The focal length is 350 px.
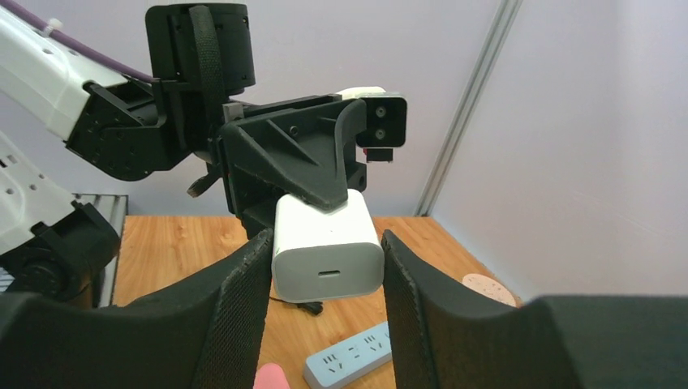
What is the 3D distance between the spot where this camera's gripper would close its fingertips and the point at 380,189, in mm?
761

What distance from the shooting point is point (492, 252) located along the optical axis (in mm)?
797

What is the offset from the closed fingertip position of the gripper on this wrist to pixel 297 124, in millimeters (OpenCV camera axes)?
(-19, -58, 50)

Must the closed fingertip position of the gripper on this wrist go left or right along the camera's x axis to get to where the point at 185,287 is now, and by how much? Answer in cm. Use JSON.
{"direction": "left", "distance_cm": 3.3}

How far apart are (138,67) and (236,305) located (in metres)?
0.612

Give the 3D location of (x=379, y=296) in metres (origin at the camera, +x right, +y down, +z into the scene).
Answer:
(0.066, 0.179, 0.601)

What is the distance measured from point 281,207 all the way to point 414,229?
0.744 m

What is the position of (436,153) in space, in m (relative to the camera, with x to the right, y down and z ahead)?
(0.253, -0.103, 0.922)

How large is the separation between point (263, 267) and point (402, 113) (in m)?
0.195

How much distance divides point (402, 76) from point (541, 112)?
29.8 cm

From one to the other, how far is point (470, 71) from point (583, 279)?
20.31 inches

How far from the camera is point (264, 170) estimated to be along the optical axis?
0.552ft

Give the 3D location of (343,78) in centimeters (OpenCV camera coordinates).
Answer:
(0.5, -23.5, 71.9)

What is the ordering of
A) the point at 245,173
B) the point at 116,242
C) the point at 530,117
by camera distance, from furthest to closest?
the point at 530,117
the point at 116,242
the point at 245,173

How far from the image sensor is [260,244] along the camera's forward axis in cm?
12.5

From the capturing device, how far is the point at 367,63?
72.3 cm

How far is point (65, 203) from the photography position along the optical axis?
343 mm

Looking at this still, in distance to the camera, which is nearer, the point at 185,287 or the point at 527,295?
the point at 185,287

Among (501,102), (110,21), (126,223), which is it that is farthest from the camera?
(501,102)

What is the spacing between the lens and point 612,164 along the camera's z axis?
1.960ft

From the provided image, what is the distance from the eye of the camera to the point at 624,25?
0.590 m

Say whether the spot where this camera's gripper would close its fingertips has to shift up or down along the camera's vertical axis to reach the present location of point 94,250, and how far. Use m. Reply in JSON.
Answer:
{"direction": "down", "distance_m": 0.039}

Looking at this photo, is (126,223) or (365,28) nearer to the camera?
(126,223)

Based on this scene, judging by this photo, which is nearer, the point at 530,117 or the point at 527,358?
the point at 527,358

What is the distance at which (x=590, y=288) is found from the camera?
61.6cm

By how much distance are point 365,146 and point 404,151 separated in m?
0.612

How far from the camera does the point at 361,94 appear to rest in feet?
0.896
